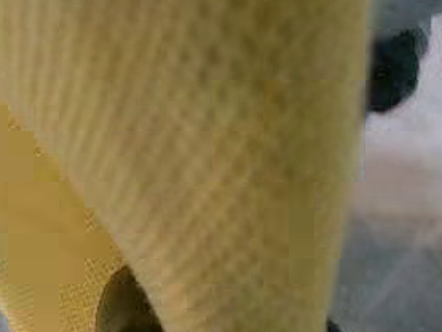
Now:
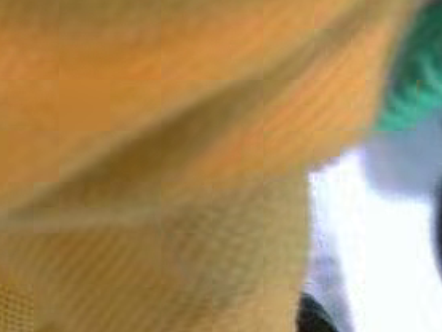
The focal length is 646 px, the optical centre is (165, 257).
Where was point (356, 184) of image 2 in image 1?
out of view
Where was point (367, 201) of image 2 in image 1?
out of view
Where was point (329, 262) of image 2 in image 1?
out of view
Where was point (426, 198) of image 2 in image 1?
out of view
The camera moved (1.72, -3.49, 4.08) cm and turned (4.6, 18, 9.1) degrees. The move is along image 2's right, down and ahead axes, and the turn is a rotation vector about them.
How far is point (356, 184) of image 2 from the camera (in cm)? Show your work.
Match in image 1: out of view, so can't triangulate
Depth ≈ 95.2 cm
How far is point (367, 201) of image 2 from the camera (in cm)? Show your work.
Match in image 1: out of view, so can't triangulate
Depth ≈ 95.4 cm
